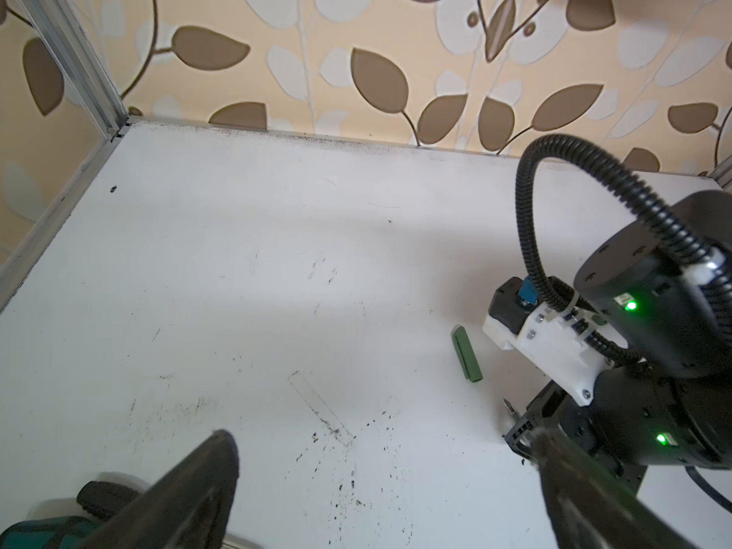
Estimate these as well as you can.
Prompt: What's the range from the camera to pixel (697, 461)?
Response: It's roughly 5.7 in from the lens.

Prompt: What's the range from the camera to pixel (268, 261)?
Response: It's roughly 15.2 in from the lens.

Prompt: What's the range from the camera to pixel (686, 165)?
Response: It's roughly 23.7 in from the lens.

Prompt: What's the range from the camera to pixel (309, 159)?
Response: It's roughly 19.7 in from the lens.

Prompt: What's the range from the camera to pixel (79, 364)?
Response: It's roughly 12.1 in from the lens.

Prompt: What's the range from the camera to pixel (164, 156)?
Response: It's roughly 18.6 in from the lens.

